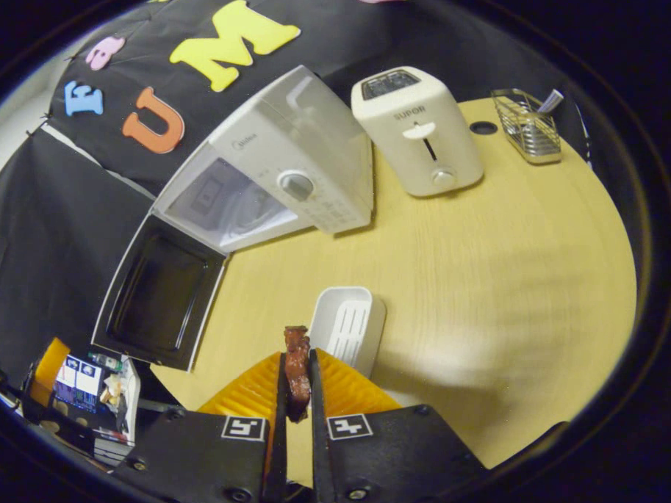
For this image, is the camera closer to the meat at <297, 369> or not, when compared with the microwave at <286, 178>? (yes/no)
Yes
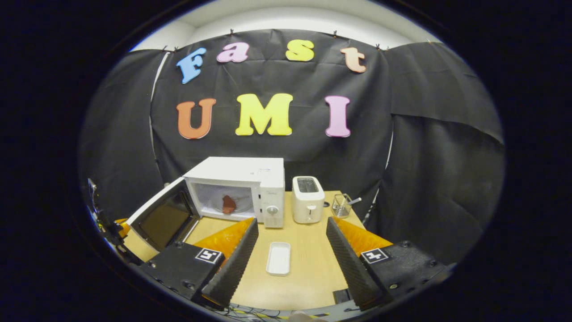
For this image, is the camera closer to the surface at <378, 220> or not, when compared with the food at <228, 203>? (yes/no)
No
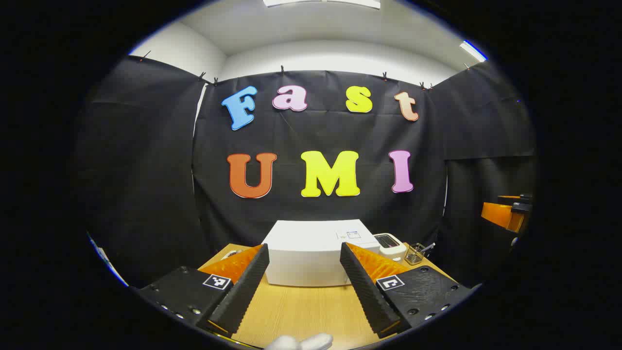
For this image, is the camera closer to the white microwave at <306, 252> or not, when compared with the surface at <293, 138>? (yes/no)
Yes
